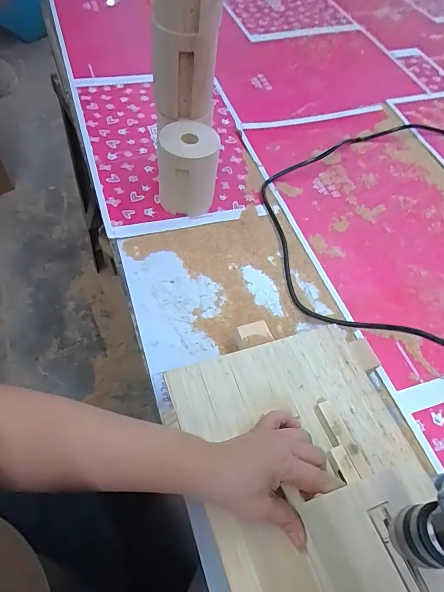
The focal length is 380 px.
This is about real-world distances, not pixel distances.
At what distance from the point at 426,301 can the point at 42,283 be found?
46.07 inches

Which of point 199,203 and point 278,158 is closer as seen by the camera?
point 199,203

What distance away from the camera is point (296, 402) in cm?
39.0

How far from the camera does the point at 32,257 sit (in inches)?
53.97

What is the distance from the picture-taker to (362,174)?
67.6 centimetres

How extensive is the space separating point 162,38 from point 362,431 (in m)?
0.507

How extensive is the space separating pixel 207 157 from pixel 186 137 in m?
0.041

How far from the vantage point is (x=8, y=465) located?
10.26 inches

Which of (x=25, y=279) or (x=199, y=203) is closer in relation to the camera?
(x=199, y=203)

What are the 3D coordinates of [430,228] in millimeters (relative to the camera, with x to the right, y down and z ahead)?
(321, -101, 613)

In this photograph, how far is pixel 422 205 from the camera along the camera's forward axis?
25.36 inches

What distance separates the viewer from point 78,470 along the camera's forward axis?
0.904ft

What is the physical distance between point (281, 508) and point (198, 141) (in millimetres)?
434

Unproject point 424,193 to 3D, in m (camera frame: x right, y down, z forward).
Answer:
(0.334, -0.166, 0.661)

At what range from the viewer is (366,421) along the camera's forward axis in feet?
1.268

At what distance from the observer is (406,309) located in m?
0.521

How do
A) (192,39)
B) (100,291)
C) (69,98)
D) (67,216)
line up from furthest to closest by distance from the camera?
(67,216) → (100,291) → (69,98) → (192,39)

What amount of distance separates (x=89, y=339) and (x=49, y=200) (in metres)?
0.657

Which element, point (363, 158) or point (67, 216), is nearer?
point (363, 158)

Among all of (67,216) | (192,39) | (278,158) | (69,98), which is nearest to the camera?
(192,39)

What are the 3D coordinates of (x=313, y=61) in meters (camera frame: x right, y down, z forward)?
(0.199, -0.515, 0.894)

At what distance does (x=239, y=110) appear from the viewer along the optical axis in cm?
82.0

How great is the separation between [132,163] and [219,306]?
0.304 m
